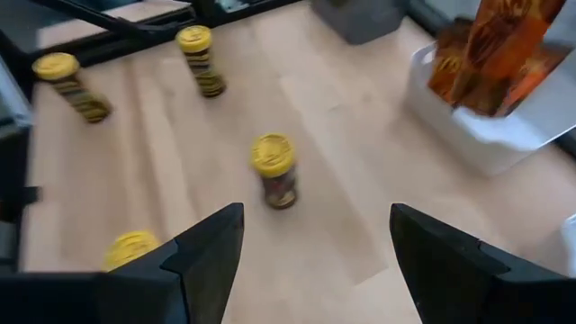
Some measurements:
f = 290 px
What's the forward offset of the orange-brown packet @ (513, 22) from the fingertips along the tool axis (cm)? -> That'd be 13 cm.
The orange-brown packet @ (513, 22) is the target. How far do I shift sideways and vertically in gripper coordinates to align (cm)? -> It's 15 cm right and 8 cm up.
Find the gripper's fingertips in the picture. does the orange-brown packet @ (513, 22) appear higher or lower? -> The orange-brown packet @ (513, 22) is higher in the picture.
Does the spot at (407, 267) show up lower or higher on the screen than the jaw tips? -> The spot at (407, 267) is lower in the picture.
